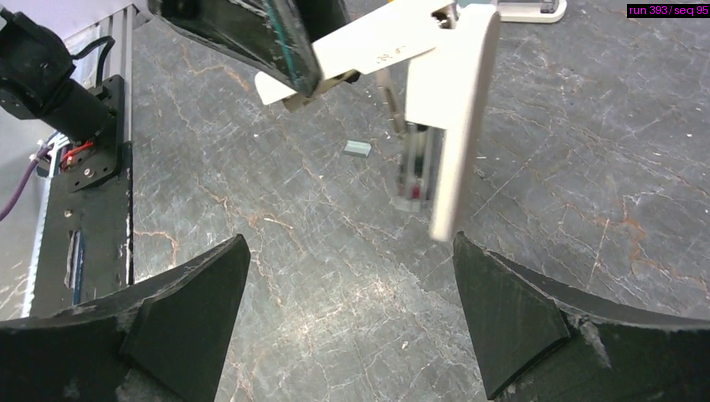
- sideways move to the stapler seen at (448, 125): right by 0.04m
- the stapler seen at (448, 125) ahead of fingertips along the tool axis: 0.03m
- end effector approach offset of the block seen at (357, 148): 0.18m
